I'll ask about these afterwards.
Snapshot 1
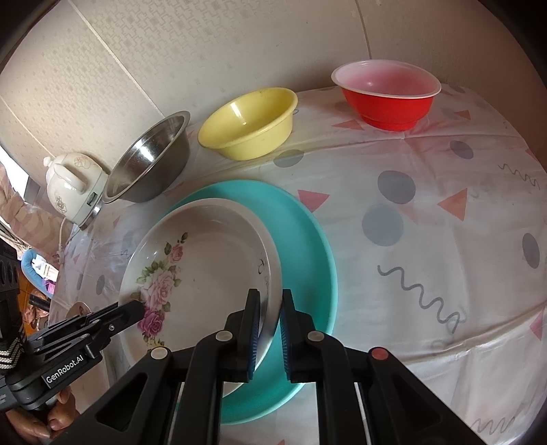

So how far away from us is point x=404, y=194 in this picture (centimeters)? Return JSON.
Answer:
{"value_cm": 13.3}
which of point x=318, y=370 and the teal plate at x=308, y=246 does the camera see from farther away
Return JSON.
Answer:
{"value": "teal plate at x=308, y=246"}
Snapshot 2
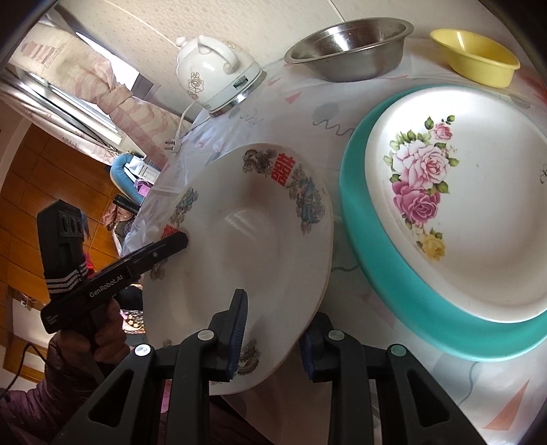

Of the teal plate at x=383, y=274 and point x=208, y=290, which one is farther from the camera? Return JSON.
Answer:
{"value": "point x=208, y=290"}
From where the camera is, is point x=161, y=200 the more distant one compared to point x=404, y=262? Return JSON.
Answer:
{"value": true}
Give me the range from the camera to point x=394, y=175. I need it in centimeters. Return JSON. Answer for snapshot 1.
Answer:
{"value_cm": 14.3}
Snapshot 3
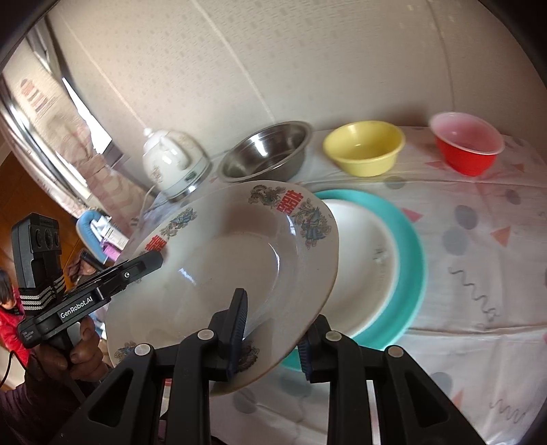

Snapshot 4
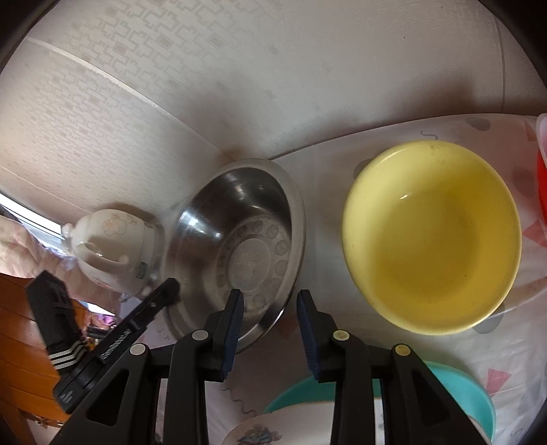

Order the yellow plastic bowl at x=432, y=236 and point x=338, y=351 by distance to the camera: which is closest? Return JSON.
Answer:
{"value": "point x=338, y=351"}
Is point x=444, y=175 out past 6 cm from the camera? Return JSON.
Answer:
{"value": true}
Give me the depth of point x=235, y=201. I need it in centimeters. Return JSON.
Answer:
{"value_cm": 21.2}
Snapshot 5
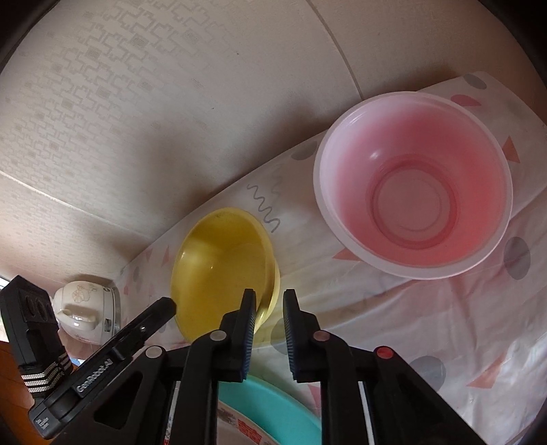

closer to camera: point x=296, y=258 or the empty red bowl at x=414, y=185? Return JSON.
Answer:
{"value": "empty red bowl at x=414, y=185"}
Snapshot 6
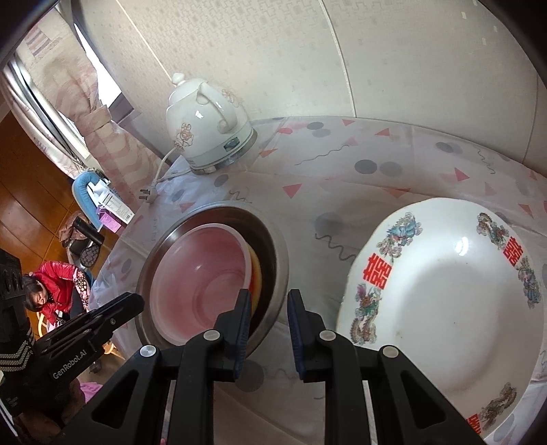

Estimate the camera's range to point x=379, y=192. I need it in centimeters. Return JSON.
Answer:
{"value_cm": 21.6}
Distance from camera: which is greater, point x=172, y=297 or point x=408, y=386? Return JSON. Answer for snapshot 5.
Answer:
{"value": "point x=172, y=297"}
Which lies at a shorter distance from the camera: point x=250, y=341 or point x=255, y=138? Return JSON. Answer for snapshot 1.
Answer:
{"value": "point x=250, y=341"}
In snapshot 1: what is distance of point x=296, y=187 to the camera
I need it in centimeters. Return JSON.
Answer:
{"value_cm": 17.3}
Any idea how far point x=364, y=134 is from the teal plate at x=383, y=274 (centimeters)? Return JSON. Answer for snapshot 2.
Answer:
{"value_cm": 10.6}
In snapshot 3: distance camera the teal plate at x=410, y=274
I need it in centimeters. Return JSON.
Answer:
{"value_cm": 15.6}
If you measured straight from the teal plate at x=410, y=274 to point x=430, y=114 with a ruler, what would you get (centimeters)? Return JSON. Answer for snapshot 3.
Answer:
{"value_cm": 34.7}
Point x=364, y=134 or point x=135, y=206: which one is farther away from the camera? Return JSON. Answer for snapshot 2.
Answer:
{"value": "point x=135, y=206"}
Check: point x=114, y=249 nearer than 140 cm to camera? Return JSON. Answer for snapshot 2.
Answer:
{"value": false}
